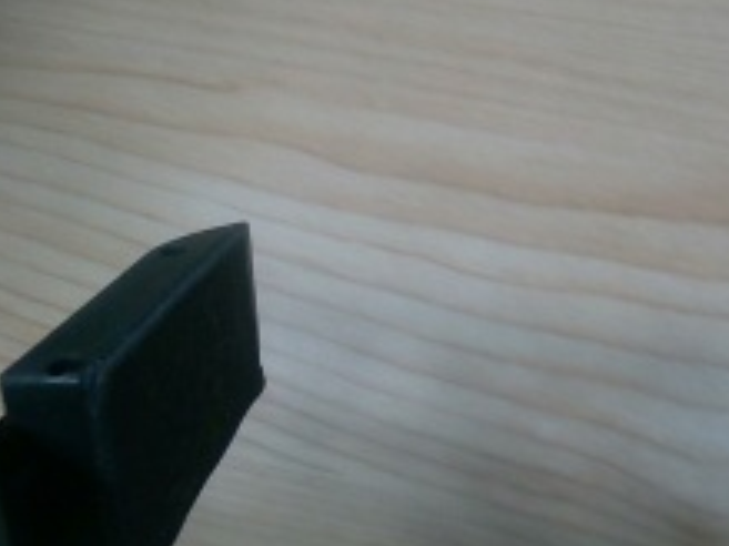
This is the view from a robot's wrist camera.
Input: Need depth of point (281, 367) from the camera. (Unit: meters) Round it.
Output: 0.15 m.
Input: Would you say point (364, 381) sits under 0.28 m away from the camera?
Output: Yes.
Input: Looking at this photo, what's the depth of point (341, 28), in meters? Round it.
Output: 0.20 m.
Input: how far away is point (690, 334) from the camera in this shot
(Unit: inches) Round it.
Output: 5 in.
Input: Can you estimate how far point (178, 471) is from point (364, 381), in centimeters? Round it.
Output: 7 cm.
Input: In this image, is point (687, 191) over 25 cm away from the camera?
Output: No.
